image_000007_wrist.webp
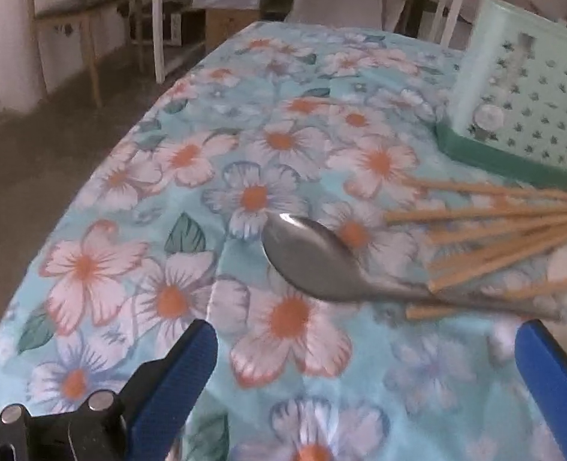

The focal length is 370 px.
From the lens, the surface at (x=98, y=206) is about 0.229 m away.
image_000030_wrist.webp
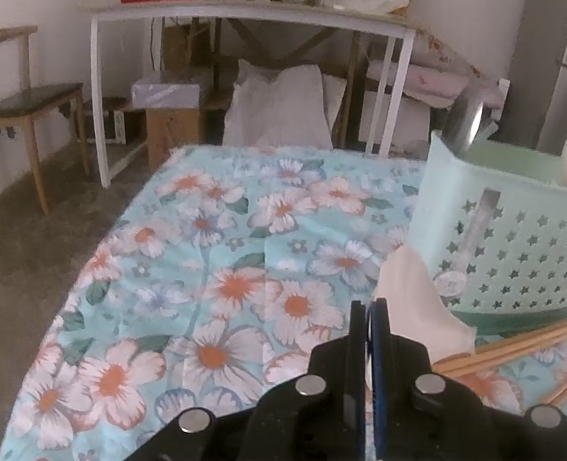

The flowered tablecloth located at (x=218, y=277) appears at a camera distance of 0.298 m.
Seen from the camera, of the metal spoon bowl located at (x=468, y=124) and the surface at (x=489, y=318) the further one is the surface at (x=489, y=318).
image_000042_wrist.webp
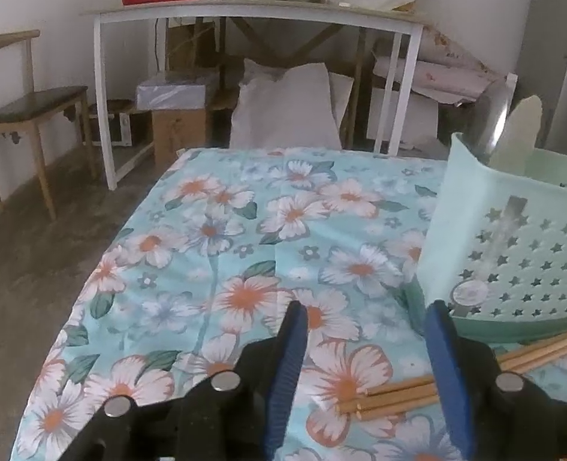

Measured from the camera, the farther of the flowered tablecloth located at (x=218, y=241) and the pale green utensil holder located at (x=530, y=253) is the flowered tablecloth.
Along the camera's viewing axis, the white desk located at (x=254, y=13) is 0.975 m out.
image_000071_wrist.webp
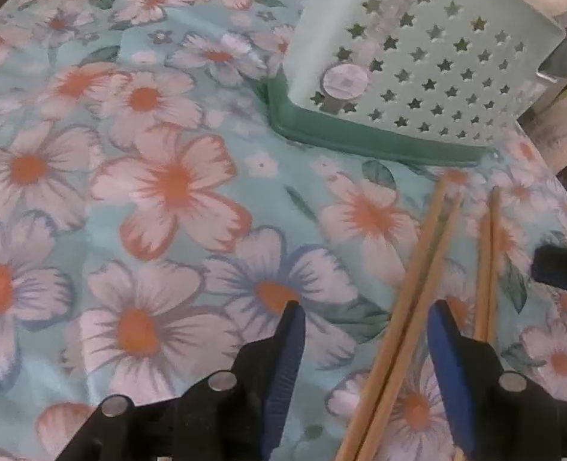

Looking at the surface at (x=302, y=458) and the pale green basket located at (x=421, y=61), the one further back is the pale green basket located at (x=421, y=61).
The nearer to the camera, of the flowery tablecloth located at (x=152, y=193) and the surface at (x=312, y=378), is the surface at (x=312, y=378).
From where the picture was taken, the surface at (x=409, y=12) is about 0.150 m away.
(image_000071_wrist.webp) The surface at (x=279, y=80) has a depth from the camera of 0.228 m.
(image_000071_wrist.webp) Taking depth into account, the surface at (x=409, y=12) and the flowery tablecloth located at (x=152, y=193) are 0.149 m apart.
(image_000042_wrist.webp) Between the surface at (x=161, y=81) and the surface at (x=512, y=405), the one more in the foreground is the surface at (x=512, y=405).
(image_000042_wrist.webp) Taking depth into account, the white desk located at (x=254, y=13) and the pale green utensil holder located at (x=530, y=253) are 1.058 m apart.
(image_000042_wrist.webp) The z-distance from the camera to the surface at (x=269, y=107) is 1.495 m.
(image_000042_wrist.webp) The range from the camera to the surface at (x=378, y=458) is 0.168 m.
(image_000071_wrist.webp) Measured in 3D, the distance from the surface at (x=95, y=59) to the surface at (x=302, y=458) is 0.253 m.
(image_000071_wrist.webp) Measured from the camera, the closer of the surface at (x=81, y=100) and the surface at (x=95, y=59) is the surface at (x=81, y=100).
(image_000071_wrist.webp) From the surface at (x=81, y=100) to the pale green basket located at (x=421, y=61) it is 0.193 m.
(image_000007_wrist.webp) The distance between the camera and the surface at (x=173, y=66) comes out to 1.518 m.
